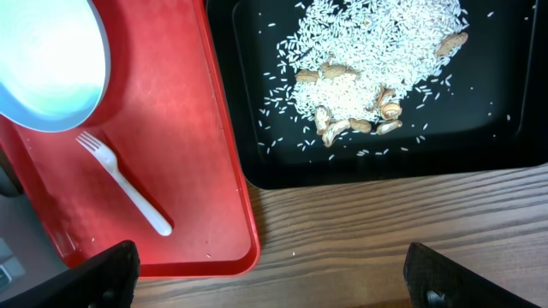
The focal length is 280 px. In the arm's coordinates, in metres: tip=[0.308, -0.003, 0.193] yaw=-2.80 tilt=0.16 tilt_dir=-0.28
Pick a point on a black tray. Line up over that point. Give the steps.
Black tray: pixel (476, 141)
Spot straight below the gripper: (298, 123)
Offset right in the picture: about 0.168 m
Offset up in the picture: about -0.011 m
Picture right, in the arm's axes = (cos(yaw), sin(yaw)) = (cos(-2.80), sin(-2.80)) = (-0.942, -0.335)
Picture up, in the arm's axes = (-sin(yaw), cos(yaw)) = (0.335, -0.942)
Move = offset right * picture right + offset up * picture up = 0.168 * (-0.942, -0.335) + (-0.011) * (0.335, -0.942) = (-0.162, -0.046) m
Goal = tip + move = (0.308, -0.003) + (-0.162, -0.046) = (0.146, -0.049) m
Distance to move = sqrt((-0.162)^2 + (-0.046)^2) = 0.168 m
Lined up before the move (within 0.02 m)? 0.168 >= 0.02, so no
